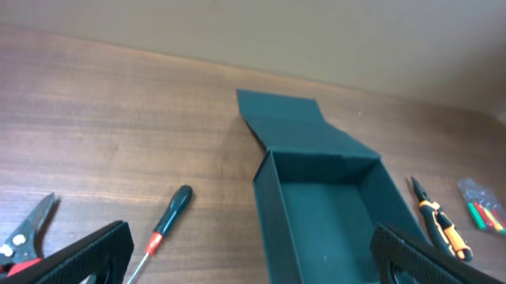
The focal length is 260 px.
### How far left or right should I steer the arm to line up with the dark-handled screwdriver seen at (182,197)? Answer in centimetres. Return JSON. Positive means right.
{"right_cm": -9.4}

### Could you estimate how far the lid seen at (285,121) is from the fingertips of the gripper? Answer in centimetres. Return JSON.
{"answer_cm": 43.9}

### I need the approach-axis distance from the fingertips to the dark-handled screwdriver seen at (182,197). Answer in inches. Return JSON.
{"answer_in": 8.0}

